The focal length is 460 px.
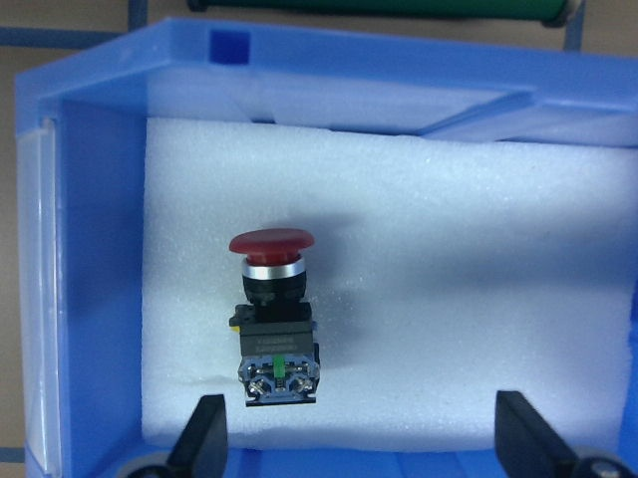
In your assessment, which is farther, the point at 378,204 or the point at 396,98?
the point at 378,204

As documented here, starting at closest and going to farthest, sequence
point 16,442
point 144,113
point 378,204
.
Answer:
point 144,113 < point 378,204 < point 16,442

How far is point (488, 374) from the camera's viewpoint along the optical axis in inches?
9.72

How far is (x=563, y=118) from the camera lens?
14.6 centimetres

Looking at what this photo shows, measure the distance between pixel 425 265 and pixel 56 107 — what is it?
0.179m

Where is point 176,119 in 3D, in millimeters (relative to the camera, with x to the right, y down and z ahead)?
(-70, -59, 224)

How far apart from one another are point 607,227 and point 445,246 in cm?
8.6

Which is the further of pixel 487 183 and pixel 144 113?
pixel 487 183

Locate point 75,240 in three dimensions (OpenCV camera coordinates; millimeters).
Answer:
(-103, 0, 194)

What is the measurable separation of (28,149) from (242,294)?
113 mm

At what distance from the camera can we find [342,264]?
0.236 m

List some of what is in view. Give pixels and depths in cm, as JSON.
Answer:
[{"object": "red-capped button", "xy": [274, 318], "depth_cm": 20.9}]

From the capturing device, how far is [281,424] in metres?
0.245

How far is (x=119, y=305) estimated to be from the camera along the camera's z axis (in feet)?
0.724

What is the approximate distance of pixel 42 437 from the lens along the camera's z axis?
0.654ft

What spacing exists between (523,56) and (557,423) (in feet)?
0.692

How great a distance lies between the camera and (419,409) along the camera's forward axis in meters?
0.247

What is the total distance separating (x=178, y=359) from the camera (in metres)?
0.239
